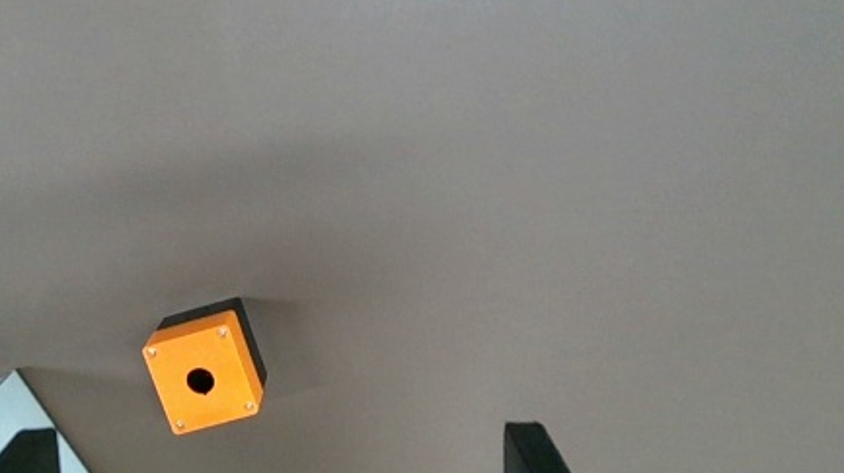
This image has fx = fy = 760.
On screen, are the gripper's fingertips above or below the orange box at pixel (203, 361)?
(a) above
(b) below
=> (b)
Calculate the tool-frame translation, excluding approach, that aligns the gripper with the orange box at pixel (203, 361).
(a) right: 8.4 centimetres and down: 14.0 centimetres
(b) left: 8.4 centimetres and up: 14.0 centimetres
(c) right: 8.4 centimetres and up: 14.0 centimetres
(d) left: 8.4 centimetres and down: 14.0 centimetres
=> (d)
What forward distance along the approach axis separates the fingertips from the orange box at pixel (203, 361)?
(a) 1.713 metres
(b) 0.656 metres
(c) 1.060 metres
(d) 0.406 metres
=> (d)
